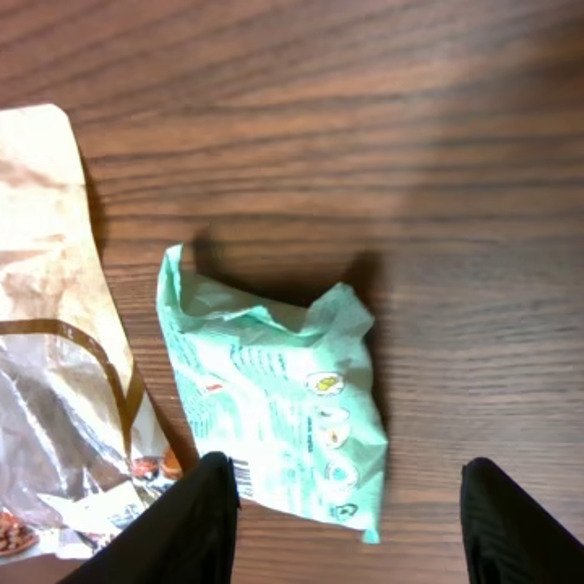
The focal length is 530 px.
Is the teal packet left or right of the gripper, and by how much, in inches?
left: 1.1 inches
